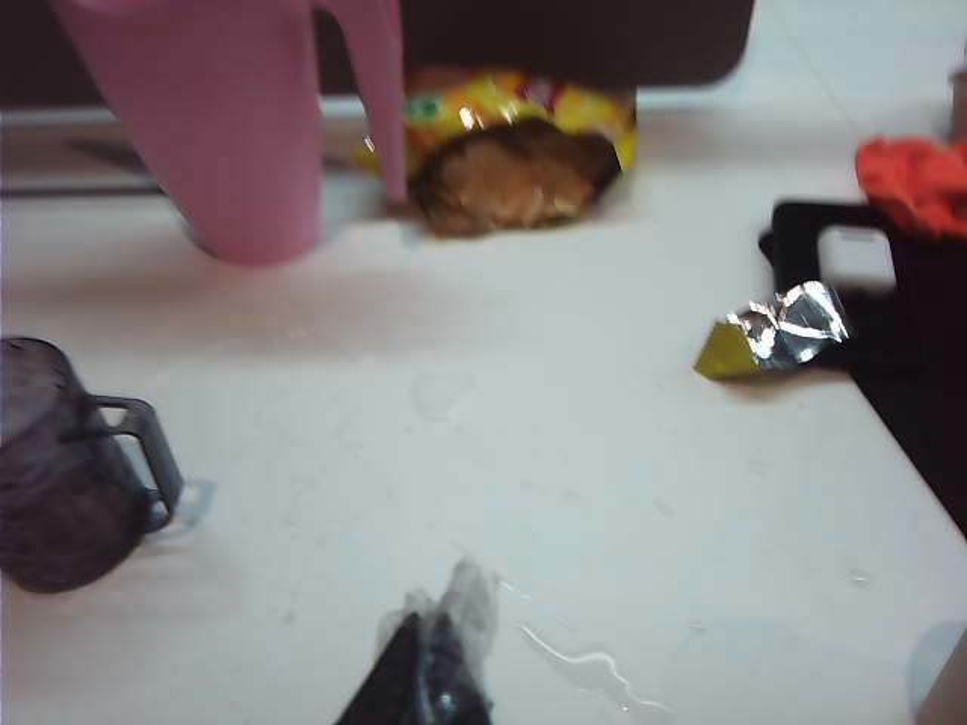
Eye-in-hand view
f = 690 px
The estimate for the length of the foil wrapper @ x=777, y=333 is 9.2 centimetres.
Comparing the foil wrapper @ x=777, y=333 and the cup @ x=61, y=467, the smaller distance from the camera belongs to the cup.
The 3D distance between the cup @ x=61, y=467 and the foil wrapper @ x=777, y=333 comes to 37.2 centimetres.
